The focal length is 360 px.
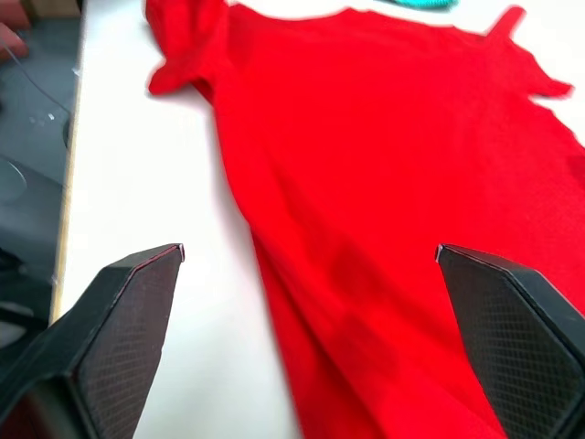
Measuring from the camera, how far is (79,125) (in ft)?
0.754

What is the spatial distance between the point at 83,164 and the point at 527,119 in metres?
0.320

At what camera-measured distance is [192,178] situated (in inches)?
8.34

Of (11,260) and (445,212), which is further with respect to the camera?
(11,260)

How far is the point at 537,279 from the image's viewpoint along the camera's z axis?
7.0 centimetres

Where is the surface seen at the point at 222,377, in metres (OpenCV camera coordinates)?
(-0.029, 0.064, 0.144)

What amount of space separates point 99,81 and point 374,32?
247mm

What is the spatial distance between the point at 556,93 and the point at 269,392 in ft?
1.157

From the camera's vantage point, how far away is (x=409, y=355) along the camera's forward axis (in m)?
0.153

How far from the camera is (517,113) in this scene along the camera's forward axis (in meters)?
0.285

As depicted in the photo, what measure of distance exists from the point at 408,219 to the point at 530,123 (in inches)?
6.34

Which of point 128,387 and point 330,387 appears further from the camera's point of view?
point 330,387

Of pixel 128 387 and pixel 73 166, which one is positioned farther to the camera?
pixel 73 166

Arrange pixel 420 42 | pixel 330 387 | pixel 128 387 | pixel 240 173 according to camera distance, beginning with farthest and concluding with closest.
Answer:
pixel 420 42
pixel 240 173
pixel 330 387
pixel 128 387

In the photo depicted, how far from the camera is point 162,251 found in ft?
0.291

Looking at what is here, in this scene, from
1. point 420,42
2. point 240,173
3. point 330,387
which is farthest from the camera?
point 420,42

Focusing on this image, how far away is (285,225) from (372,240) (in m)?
0.046

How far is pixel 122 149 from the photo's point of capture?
222 mm

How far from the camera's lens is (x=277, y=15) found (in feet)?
1.150

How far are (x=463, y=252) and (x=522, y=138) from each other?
0.224m

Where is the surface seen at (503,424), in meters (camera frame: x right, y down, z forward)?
(0.041, 0.041, 0.071)

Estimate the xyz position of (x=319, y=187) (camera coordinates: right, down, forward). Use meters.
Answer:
(0.014, -0.017, 0.207)

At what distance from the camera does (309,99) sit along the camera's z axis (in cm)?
26.0
